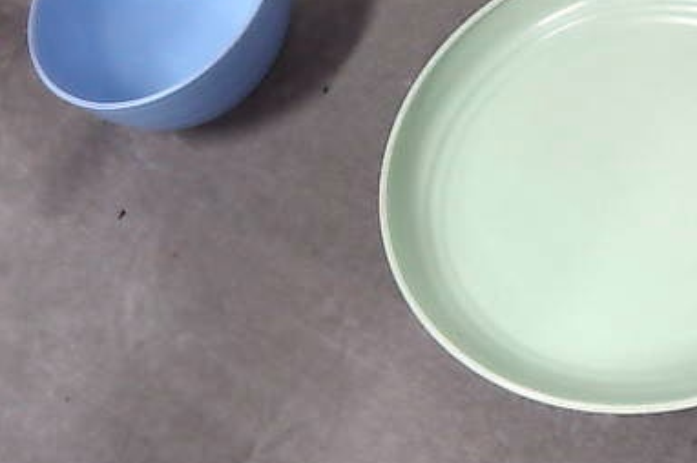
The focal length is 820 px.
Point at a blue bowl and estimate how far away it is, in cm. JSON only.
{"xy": [156, 17], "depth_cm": 44.4}
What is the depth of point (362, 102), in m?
0.397
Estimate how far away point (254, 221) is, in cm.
39.6
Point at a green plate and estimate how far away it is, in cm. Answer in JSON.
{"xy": [655, 166], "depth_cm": 33.9}
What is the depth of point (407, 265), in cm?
34.3
